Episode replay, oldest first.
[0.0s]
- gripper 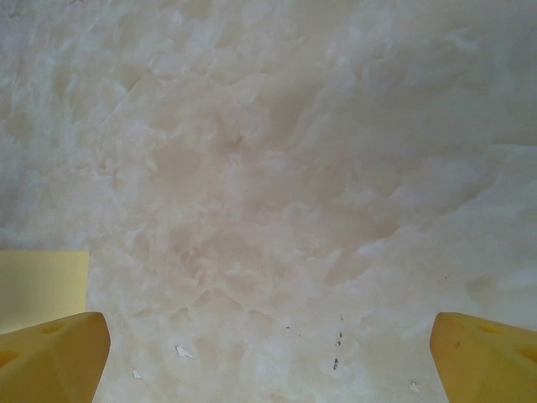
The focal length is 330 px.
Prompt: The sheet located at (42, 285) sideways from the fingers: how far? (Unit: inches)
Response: Left by 9.2 inches

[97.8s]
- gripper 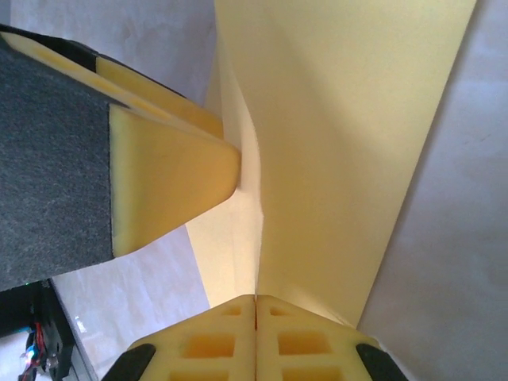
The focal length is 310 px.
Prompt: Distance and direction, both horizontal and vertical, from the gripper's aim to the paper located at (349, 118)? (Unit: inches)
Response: Right by 1.1 inches; up by 2.0 inches

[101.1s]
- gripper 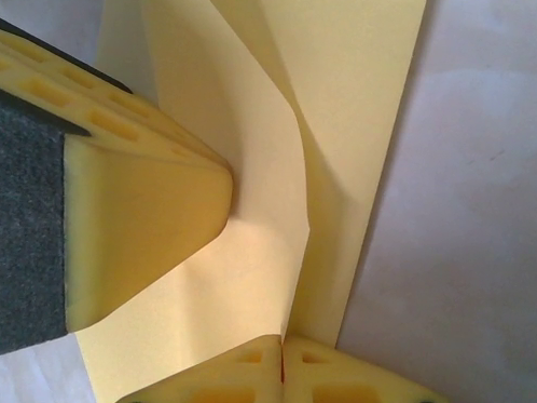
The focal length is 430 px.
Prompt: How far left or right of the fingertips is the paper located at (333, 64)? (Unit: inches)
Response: Right by 0.4 inches

